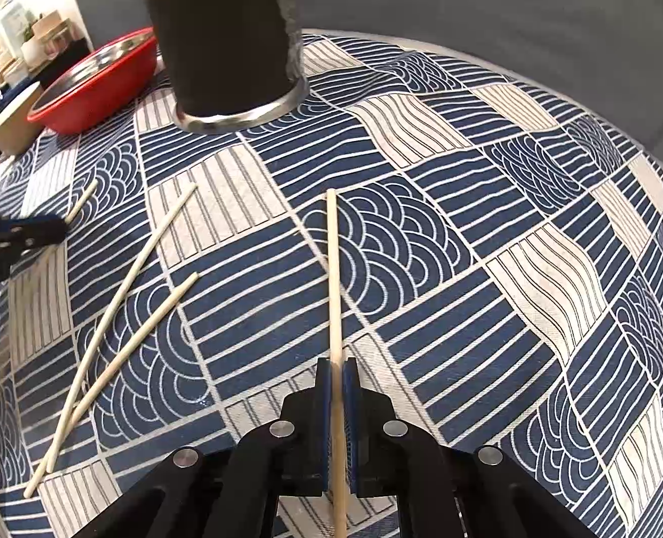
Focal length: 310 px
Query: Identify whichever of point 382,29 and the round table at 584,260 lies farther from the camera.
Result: The more distant is point 382,29.
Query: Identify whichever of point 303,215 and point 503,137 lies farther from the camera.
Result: The more distant is point 503,137.
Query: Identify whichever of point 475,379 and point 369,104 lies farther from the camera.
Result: The more distant is point 369,104.
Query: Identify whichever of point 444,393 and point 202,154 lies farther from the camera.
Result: The more distant is point 202,154.
